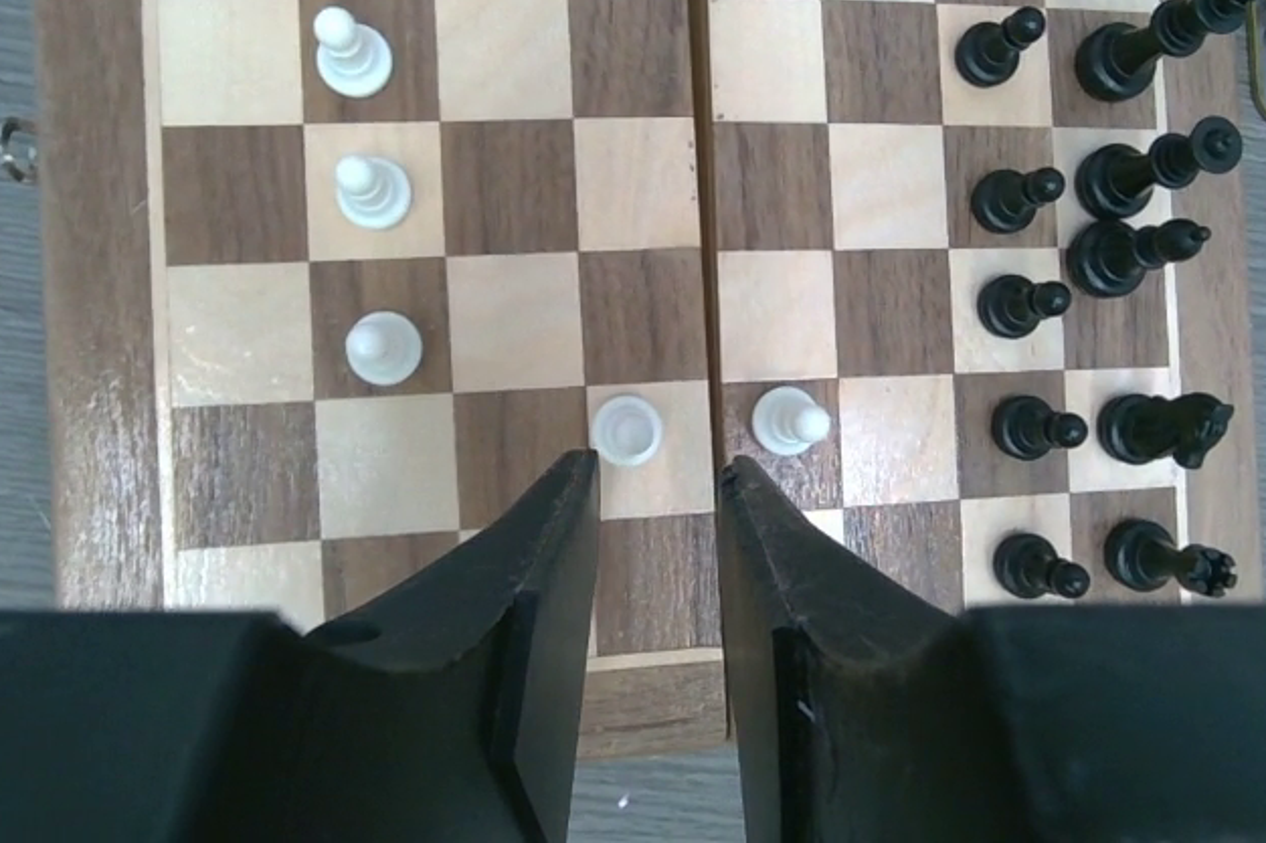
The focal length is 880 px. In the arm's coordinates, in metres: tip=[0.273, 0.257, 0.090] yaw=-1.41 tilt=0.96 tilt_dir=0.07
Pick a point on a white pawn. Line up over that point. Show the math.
White pawn: pixel (791, 423)
Spot straight below the gripper: (628, 465)
Gap right in the picture ≈ 0.036 m
Gap up in the picture ≈ 0.009 m
Picture right, in the arm's axes = (cos(yaw), sin(yaw)) = (cos(-1.41), sin(-1.41)) = (0.160, -0.987)
Picture up, in the arm's axes = (-sin(yaw), cos(yaw)) = (0.987, 0.160)
Move = gap right × picture right + gap up × picture up = 0.036 × (0.160, -0.987) + 0.009 × (0.987, 0.160) = (0.015, -0.034) m
New position = tip + move = (0.273, 0.257) + (0.015, -0.034) = (0.288, 0.223) m
Length of the move = √(0.015² + (-0.034)²) = 0.037 m
Lined up before the move (within 0.02 m)? 0.037 ≥ 0.02, so no
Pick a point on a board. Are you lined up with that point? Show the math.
Board: pixel (690, 195)
Spot straight below the gripper: (628, 465)
Gap right in the picture ≈ 0.014 m
Gap up in the picture ≈ 0.063 m
Picture right, in the arm's axes = (cos(yaw), sin(yaw)) = (cos(-1.41), sin(-1.41)) = (0.160, -0.987)
Picture up, in the arm's axes = (-sin(yaw), cos(yaw)) = (0.987, 0.160)
Move = gap right × picture right + gap up × picture up = 0.014 × (0.160, -0.987) + 0.063 × (0.987, 0.160) = (0.064, -0.004) m
New position = tip + move = (0.273, 0.257) + (0.064, -0.004) = (0.337, 0.253) m
Length of the move = √(0.064² + (-0.004)²) = 0.064 m
Lined up (within 0.02 m)? 0.064 ≥ 0.02, so no
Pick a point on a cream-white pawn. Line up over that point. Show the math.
Cream-white pawn: pixel (387, 348)
Spot straight below the gripper: (628, 465)
Gap right in the picture ≈ -0.053 m
Gap up in the picture ≈ 0.026 m
Picture right, in the arm's axes = (cos(yaw), sin(yaw)) = (cos(-1.41), sin(-1.41)) = (0.160, -0.987)
Picture up, in the arm's axes = (-sin(yaw), cos(yaw)) = (0.987, 0.160)
Move = gap right × picture right + gap up × picture up = -0.053 × (0.160, -0.987) + 0.026 × (0.987, 0.160) = (0.017, 0.056) m
New position = tip + move = (0.273, 0.257) + (0.017, 0.056) = (0.290, 0.313) m
Length of the move = √(0.017² + 0.056²) = 0.059 m
Lined up before the move (within 0.02 m)? 0.059 ≥ 0.02, so no
